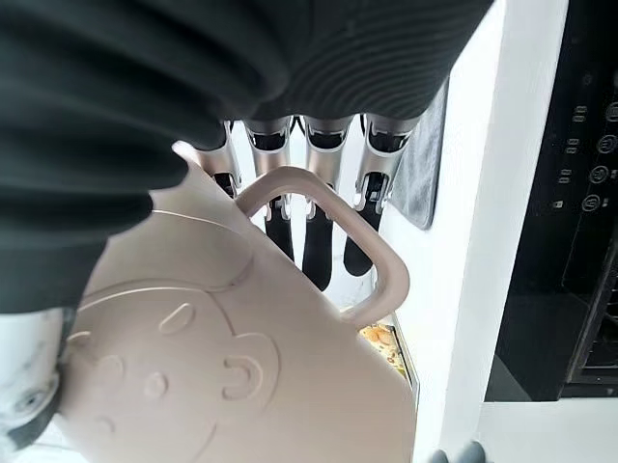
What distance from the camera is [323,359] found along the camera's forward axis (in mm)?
106

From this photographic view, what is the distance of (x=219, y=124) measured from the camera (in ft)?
0.213

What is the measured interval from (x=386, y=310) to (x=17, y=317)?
0.106m

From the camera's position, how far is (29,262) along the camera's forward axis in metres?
0.056

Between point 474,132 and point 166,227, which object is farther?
point 474,132

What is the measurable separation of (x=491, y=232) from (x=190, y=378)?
30.6cm

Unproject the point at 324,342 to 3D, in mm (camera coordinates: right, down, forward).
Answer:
(11, 34, 108)

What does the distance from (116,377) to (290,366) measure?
1.99 inches

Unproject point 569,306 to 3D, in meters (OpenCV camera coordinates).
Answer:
(0.325, 0.068, 0.355)

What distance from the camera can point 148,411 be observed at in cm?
8.6

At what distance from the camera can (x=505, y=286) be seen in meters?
0.315

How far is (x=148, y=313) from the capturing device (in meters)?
0.089

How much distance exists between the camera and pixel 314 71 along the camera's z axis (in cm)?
6.6

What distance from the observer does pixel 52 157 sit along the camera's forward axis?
0.048m

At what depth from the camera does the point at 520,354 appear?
380 mm

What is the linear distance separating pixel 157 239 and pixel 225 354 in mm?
40

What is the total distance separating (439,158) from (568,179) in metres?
0.123

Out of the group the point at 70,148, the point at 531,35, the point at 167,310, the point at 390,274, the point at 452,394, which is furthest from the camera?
the point at 452,394

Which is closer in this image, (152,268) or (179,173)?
(179,173)

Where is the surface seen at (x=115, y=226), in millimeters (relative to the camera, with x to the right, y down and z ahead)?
(-35, -4, 61)

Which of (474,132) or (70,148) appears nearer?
(70,148)

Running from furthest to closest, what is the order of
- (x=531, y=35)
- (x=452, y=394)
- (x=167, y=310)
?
(x=452, y=394) > (x=531, y=35) > (x=167, y=310)

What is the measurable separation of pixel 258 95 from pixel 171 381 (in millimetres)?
79
